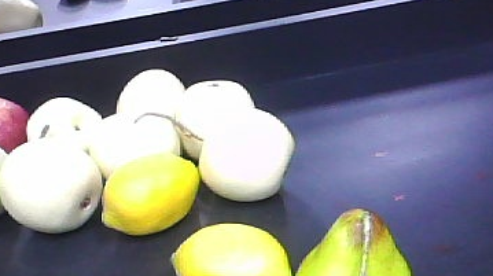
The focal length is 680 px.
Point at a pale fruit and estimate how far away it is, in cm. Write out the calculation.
Location: (50, 180)
Edge pixels: (14, 150), (84, 221)
Span in pixels = sqrt((84 - 14)^2 + (221 - 150)^2) = 100 px
Actual span: about 8.6 cm
Depth = focal length * actual span / span in pixels = 680 * 8.6 / 100 = 58.5 cm
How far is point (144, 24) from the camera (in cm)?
87.4
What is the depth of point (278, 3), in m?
0.88
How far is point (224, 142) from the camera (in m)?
0.58
